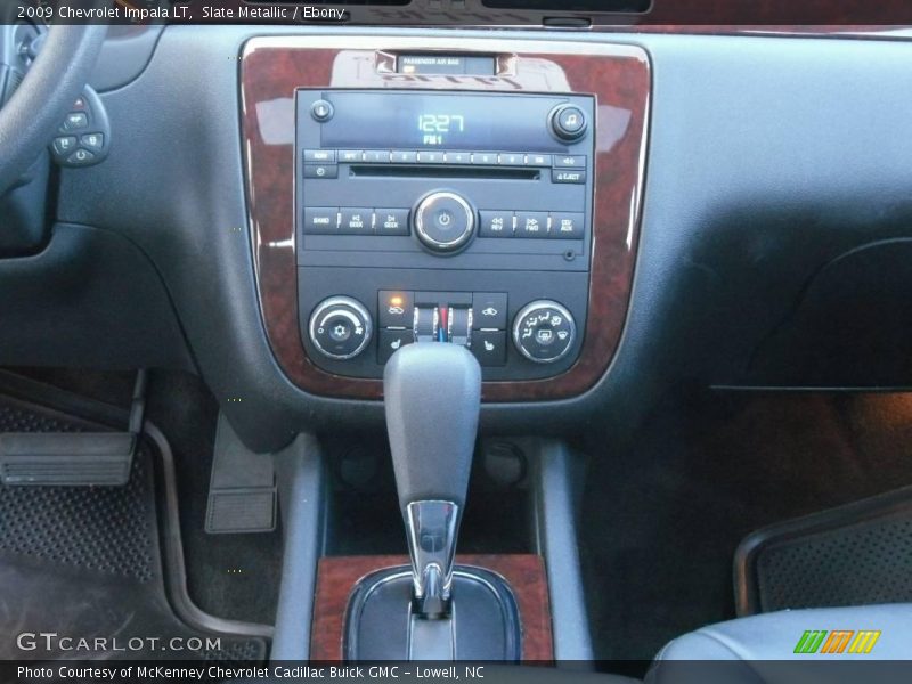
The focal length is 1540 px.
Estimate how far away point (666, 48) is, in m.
1.032
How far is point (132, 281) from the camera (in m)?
1.091
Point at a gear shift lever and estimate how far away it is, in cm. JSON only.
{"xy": [431, 457], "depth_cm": 88.9}
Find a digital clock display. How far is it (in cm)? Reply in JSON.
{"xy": [439, 121], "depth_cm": 101.0}
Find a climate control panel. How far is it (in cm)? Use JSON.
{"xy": [442, 316], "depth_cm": 101.0}
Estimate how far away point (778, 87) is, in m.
1.039
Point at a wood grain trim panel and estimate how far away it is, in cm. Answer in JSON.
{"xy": [531, 70], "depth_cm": 101.7}
